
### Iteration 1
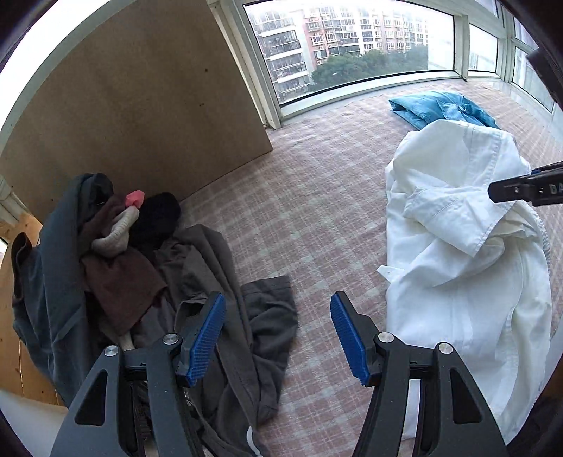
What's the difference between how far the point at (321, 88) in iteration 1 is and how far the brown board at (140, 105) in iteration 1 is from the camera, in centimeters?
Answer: around 22.7cm
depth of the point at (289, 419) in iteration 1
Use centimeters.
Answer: around 18.7cm

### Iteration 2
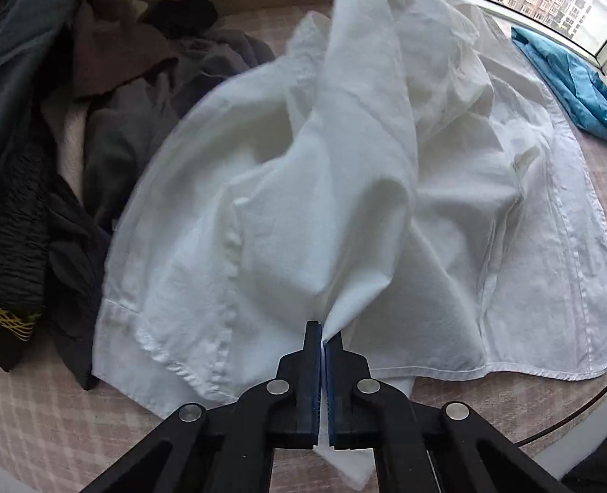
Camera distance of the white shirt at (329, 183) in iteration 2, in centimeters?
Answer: around 11.5cm
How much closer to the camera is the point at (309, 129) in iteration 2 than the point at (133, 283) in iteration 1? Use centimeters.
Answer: 11.6cm
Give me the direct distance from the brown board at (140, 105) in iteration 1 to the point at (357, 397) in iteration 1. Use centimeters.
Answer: around 53.3cm
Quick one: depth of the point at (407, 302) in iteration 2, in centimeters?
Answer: around 13.7cm
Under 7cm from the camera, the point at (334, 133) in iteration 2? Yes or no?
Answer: no
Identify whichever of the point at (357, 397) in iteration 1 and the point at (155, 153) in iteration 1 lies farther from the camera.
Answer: the point at (155, 153) in iteration 1
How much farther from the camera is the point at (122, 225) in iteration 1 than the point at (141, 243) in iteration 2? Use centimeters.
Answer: 12.0cm
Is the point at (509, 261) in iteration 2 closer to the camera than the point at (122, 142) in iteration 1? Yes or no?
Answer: yes
